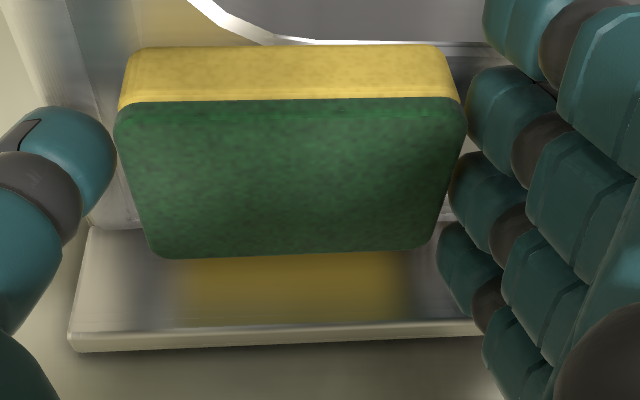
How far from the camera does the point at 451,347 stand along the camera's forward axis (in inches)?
8.68

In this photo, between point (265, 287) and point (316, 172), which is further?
point (265, 287)

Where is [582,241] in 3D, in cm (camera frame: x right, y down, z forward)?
(5.5, 0.9, 12.1)

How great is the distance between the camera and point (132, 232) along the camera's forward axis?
0.227 metres

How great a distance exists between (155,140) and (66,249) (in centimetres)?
11.2

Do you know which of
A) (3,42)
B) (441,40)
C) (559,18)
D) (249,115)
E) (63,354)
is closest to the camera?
(559,18)

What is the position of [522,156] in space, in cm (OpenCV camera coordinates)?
(5.0, -1.1, 14.1)

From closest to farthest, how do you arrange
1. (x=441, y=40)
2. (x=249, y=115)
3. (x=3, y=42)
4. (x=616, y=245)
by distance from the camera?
1. (x=616, y=245)
2. (x=249, y=115)
3. (x=441, y=40)
4. (x=3, y=42)

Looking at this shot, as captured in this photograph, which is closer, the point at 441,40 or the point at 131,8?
the point at 131,8

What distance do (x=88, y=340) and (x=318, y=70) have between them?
0.124 metres

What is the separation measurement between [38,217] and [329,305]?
111mm

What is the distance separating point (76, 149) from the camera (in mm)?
151

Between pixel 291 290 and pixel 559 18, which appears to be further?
pixel 291 290

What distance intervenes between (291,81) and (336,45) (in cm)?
2.1

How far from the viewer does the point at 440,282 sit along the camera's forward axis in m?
0.222

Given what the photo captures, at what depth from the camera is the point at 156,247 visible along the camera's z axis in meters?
0.186

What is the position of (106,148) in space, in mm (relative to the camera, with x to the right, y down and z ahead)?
(-60, -14, 161)

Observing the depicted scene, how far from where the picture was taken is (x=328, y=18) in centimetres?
17.7

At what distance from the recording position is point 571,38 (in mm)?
121

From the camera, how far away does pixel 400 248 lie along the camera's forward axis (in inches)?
7.80

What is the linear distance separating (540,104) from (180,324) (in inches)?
5.44

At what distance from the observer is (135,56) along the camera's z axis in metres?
0.161

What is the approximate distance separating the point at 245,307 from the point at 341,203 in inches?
2.40
